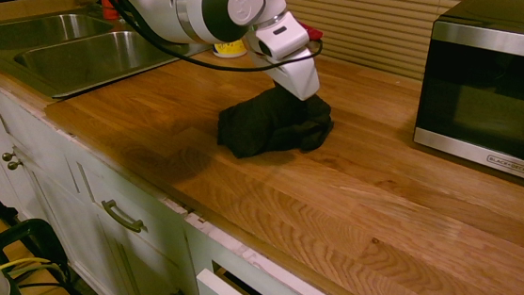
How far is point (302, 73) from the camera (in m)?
0.566
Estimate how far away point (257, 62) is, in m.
0.699
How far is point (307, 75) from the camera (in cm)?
57.2
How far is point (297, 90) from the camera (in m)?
0.575
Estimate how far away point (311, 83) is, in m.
0.581
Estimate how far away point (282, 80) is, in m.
0.621
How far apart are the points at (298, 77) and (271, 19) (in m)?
0.096
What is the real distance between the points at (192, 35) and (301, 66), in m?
0.162
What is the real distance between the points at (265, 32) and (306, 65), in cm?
7.9
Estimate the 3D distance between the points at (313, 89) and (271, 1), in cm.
14.6
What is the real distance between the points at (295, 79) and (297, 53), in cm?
4.0
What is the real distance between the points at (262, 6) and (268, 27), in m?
0.054
